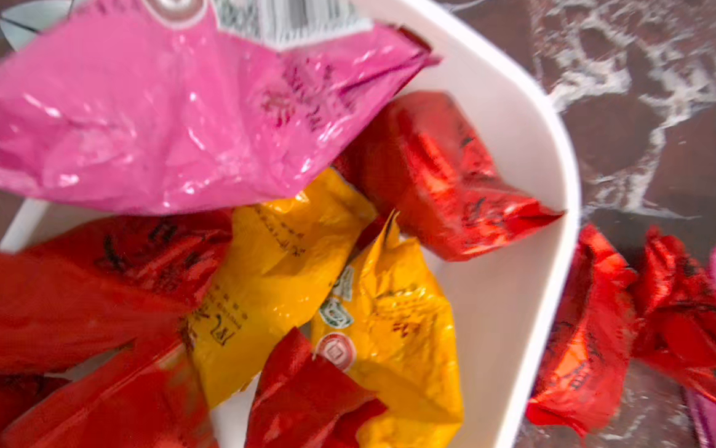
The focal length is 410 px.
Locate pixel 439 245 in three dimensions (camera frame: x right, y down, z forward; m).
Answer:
(0.028, 0.008, 0.161)

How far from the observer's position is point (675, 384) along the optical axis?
0.887ft

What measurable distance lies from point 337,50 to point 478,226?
7.9 centimetres

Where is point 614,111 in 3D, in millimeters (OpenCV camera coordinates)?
(146, -59, 285)

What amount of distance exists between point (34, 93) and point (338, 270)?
110 millimetres

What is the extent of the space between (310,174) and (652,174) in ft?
0.844

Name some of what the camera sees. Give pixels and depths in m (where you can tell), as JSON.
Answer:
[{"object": "white storage box", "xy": [567, 231], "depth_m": 0.166}, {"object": "red tea bag", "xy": [303, 411]}]

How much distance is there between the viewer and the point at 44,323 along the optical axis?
0.267 ft

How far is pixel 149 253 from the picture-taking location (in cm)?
11.1

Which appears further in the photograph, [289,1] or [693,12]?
[693,12]

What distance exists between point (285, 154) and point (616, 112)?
0.823 ft

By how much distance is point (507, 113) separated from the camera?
0.178 metres

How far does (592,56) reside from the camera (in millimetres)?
285

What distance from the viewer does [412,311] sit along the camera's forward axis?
154 mm

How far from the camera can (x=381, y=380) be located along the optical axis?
0.485ft

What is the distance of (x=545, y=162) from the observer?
0.176m

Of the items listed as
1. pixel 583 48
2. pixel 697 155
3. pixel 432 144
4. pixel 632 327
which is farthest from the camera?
pixel 697 155

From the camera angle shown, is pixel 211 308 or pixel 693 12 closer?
pixel 211 308
